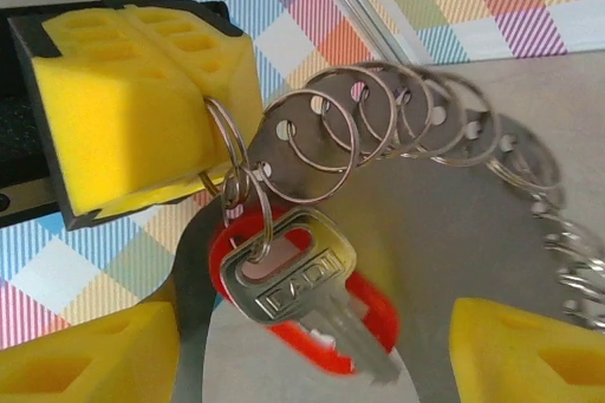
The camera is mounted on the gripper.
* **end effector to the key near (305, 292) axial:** 1.2 cm.
